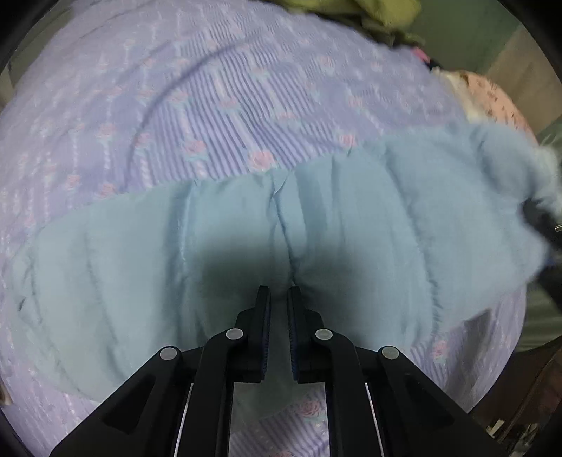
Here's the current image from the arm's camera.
Work out how far point 155,132 is from the camera's viewpoint. I need it in metres.
Answer:
Maybe 0.172 metres.
How far is point 182,303 from where the picture was taken in metres?
Answer:
I'd say 0.139 metres.
Find the depth of point 351,362. I need it in metres.
Answer:
0.062 metres.
